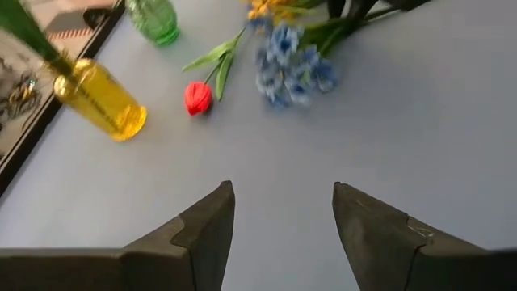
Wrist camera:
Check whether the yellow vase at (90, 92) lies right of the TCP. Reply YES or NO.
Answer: NO
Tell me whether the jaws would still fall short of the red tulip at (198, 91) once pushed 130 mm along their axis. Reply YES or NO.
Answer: YES
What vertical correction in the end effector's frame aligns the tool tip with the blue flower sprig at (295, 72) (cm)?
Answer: up by 3.4 cm
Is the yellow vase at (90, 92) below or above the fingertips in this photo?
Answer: above
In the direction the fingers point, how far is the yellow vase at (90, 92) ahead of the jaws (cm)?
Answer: 21.2 cm
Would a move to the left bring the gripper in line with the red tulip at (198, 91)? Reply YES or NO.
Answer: YES
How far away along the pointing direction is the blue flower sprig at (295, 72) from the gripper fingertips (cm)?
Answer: 22.2 cm
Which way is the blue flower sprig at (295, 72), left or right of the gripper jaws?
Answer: right
